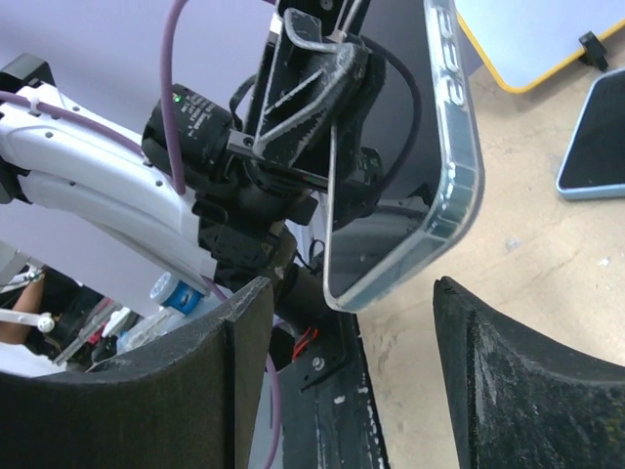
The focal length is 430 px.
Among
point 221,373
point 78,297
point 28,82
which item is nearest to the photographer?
point 221,373

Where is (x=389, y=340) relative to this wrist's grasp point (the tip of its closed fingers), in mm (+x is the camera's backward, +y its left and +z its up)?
(-266, -62, -88)

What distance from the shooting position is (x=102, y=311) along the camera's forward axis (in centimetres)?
152.6

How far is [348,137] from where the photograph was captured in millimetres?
166

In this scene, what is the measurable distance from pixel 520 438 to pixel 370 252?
6.2 cm

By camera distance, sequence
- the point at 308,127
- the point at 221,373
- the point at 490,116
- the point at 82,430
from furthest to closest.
the point at 490,116
the point at 308,127
the point at 221,373
the point at 82,430

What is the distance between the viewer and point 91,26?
0.610 meters

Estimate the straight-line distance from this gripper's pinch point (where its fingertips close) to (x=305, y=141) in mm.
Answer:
84

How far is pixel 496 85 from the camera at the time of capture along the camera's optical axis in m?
0.545

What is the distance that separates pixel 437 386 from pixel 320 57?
26.9cm

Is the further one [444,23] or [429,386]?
[429,386]

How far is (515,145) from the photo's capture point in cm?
44.7

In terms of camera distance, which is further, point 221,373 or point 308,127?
point 308,127

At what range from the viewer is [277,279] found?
0.441m

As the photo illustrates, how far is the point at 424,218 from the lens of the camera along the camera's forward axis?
94mm

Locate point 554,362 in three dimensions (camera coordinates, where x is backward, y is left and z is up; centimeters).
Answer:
(-7.0, -4.2, -2.2)

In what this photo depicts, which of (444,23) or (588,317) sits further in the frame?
(588,317)

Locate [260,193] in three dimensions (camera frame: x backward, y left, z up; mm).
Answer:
(-316, 37, 29)

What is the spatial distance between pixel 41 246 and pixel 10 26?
1.536 ft

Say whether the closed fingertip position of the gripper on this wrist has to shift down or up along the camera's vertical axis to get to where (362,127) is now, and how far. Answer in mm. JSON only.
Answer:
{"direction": "up", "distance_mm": 56}

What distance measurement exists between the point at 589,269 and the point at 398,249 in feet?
0.895

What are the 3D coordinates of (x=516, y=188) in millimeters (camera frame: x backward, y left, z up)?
(-407, -205, 47)

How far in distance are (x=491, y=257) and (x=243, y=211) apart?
0.227m

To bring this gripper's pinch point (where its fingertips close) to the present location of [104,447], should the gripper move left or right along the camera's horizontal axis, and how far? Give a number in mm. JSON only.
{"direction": "left", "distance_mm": 42}

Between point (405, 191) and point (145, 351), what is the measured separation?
0.069m

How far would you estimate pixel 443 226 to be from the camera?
92 millimetres

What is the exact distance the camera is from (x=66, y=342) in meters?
1.576
